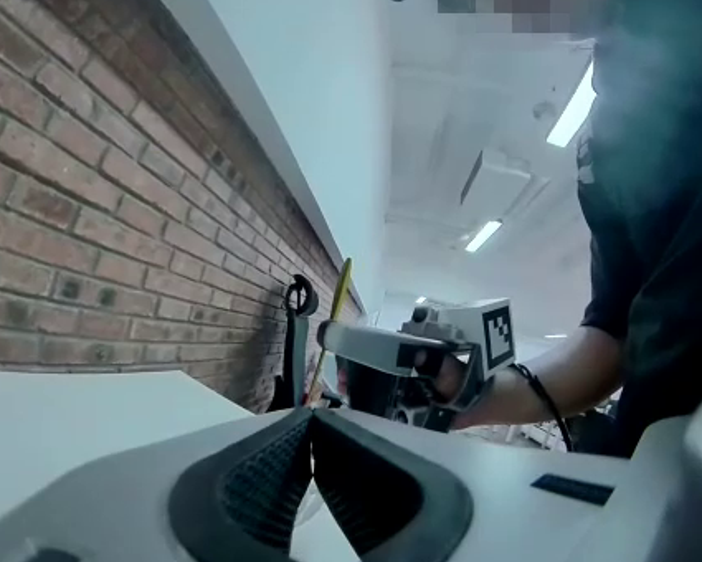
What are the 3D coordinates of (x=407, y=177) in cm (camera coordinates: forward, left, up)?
(332.9, -79.3, 141.0)

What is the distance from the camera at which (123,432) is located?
23.3 cm

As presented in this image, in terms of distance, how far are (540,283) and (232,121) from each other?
5.587 meters

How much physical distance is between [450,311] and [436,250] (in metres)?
5.054

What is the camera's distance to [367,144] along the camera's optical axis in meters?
1.566

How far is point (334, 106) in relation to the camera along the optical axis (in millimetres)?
862

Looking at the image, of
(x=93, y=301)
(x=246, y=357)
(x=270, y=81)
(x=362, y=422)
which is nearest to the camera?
(x=362, y=422)

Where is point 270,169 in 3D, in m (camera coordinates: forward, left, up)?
(0.785, 0.267, 0.386)

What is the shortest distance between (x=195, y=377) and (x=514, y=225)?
4.492 meters

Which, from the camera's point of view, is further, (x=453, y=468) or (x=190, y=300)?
(x=190, y=300)

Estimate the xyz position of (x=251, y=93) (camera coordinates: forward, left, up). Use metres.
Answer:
(0.445, 0.201, 0.415)

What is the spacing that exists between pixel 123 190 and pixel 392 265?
510.0cm

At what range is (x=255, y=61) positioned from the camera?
386 mm

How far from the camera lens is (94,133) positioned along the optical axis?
240 mm

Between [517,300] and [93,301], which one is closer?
[93,301]

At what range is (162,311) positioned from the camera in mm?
474

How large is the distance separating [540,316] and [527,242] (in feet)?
5.280

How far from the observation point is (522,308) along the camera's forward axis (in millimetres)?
4591

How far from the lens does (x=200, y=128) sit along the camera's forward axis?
45.9 cm

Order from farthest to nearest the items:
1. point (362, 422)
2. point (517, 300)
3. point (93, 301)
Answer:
1. point (517, 300)
2. point (93, 301)
3. point (362, 422)

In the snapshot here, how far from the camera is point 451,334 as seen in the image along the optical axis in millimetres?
220

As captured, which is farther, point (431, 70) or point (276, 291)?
point (431, 70)

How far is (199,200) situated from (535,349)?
6366 mm
